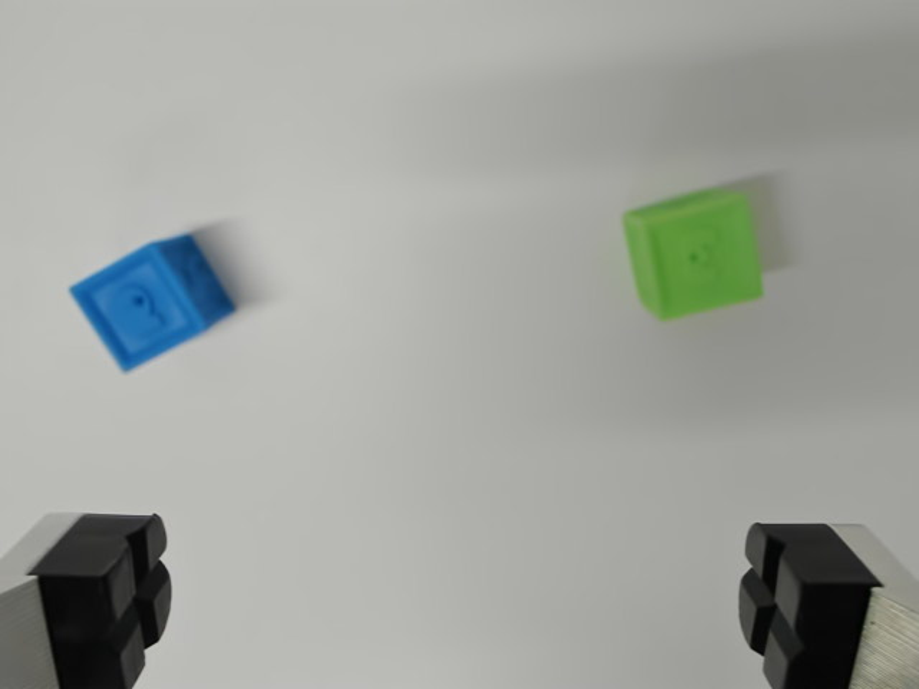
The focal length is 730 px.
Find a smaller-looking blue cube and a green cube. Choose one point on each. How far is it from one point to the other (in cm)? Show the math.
Smaller-looking blue cube: pixel (158, 297), depth ~ 39.2 cm
Green cube: pixel (691, 243), depth ~ 37.8 cm
Difference across the image ~ 28.3 cm
Depth difference = 39.2 - 37.8 = 1.4 cm
Distance = sqrt(difference across the image**2 + depth difference**2) = sqrt(28.3**2 + 1.4**2) = 28.3 cm
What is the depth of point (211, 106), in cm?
41.7
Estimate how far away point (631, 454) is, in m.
0.459
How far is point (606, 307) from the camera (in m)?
0.437
